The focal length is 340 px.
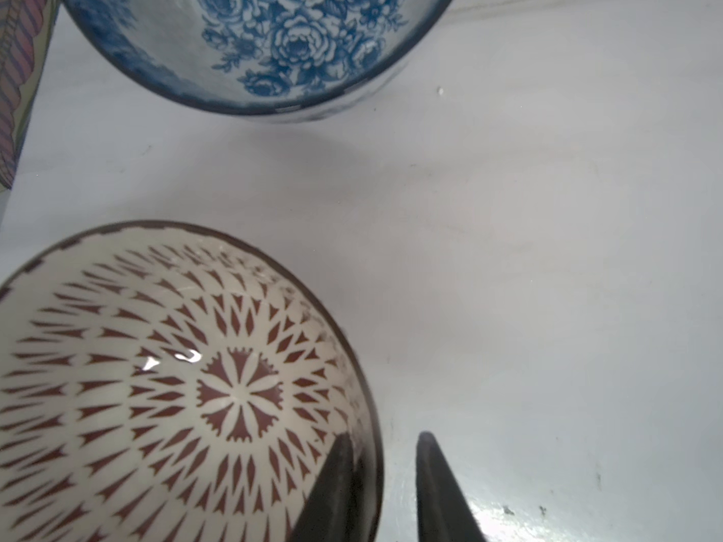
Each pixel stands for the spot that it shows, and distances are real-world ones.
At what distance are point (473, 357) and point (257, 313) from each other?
8.4cm

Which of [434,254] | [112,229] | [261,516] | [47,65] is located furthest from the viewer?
[47,65]

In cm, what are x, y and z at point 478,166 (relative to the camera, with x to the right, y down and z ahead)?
(4.7, -4.0, 13.4)

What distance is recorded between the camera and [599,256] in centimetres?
12.8

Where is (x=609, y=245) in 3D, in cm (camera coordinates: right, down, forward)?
(9.8, -1.0, 12.8)

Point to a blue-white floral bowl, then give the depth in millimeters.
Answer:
(273,31), 133 millimeters

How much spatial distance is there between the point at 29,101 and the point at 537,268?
28.9 cm

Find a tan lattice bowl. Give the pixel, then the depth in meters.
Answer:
(140, 396), 0.122 meters

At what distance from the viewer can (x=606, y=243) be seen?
128 mm

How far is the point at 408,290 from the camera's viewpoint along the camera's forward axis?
0.139 meters

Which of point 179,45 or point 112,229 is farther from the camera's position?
point 179,45

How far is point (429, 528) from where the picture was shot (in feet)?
0.234

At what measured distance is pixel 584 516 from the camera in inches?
5.22

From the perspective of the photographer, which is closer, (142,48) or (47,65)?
(142,48)

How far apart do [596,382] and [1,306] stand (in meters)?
0.190

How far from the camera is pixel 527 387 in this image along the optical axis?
13.4 cm

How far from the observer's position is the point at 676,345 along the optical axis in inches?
4.94

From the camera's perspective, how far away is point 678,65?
0.122 metres

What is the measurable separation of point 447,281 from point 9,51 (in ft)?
0.849
